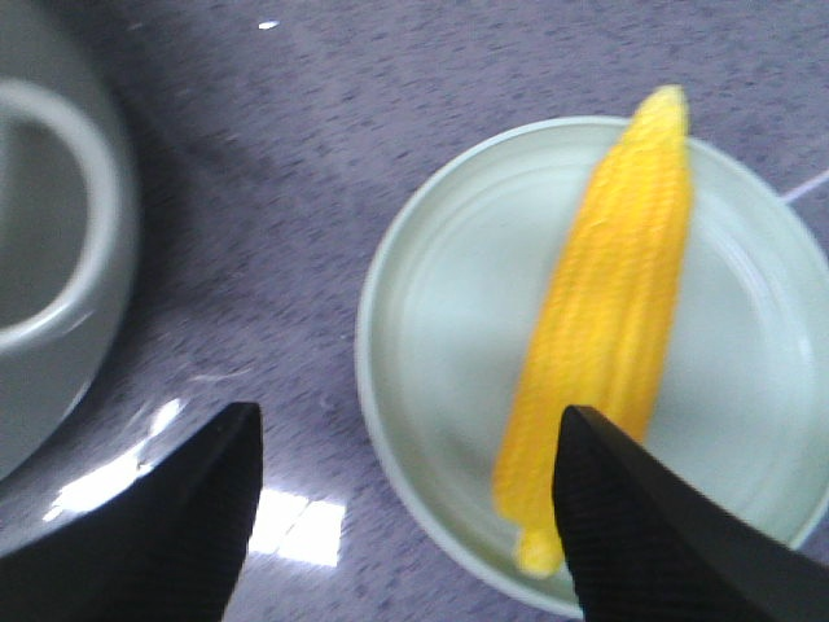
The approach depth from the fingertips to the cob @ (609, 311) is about 11 centimetres.
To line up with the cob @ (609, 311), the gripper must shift right.
